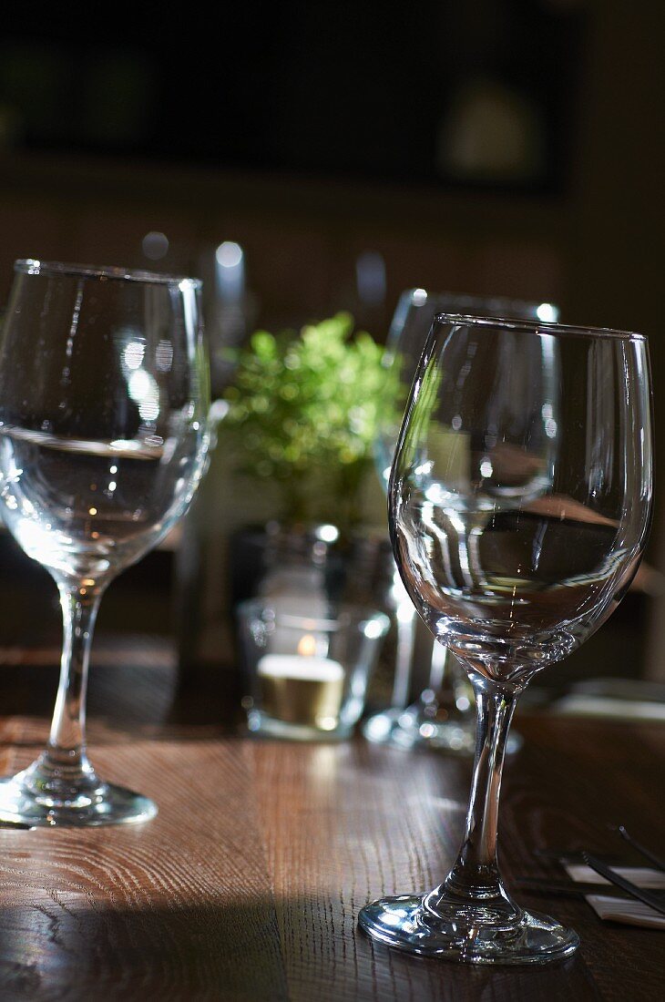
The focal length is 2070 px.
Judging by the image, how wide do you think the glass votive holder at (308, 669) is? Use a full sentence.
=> The physical width of the glass votive holder at (308, 669) comes out to 7.2 centimeters.
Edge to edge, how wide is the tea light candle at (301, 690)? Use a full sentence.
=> A gripper closing on the tea light candle at (301, 690) needs an opening of about 4.1 centimeters.
